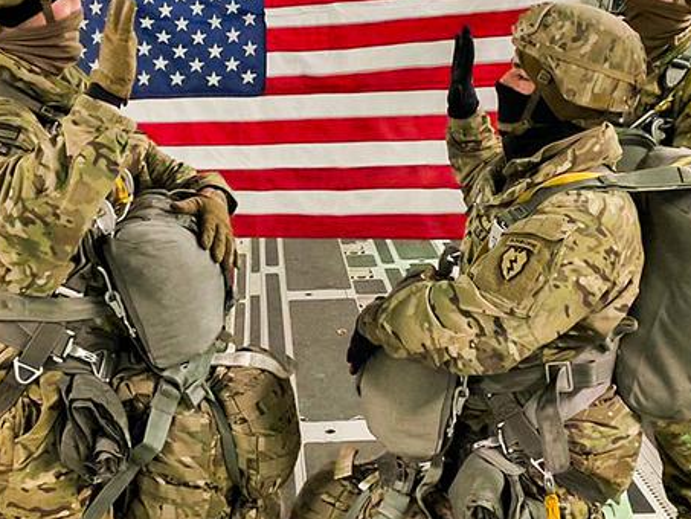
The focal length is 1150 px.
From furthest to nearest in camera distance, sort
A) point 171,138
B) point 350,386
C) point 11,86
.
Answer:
point 350,386 → point 171,138 → point 11,86

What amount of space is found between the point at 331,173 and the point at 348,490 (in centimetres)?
133

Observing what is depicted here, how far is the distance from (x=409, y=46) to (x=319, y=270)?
378 cm

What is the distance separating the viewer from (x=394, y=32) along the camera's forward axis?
3729 mm

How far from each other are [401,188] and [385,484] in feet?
4.40

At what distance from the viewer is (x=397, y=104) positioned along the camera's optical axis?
379 centimetres

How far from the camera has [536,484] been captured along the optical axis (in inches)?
104

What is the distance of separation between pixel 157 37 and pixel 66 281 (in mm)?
1442

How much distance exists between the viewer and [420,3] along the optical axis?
3688 millimetres

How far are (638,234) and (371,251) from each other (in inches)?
212

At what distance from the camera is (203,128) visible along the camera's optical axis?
384 cm

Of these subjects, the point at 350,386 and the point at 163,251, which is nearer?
the point at 163,251

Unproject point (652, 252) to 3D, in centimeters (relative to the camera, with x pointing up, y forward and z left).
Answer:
(2, 272, -72)

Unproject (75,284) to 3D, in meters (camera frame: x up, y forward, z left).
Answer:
(-0.06, 2.60, 0.62)

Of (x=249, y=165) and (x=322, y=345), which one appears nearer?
(x=249, y=165)

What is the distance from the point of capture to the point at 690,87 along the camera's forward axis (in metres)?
3.79

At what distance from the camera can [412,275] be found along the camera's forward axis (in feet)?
8.78

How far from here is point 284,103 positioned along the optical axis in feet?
12.6

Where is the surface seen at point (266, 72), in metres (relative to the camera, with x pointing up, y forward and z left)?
(0.62, 3.81, 0.26)

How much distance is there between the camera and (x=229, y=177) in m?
3.86

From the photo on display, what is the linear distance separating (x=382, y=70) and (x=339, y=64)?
0.14 m

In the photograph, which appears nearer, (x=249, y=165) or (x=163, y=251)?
(x=163, y=251)

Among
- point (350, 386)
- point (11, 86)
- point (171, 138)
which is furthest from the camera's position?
point (350, 386)
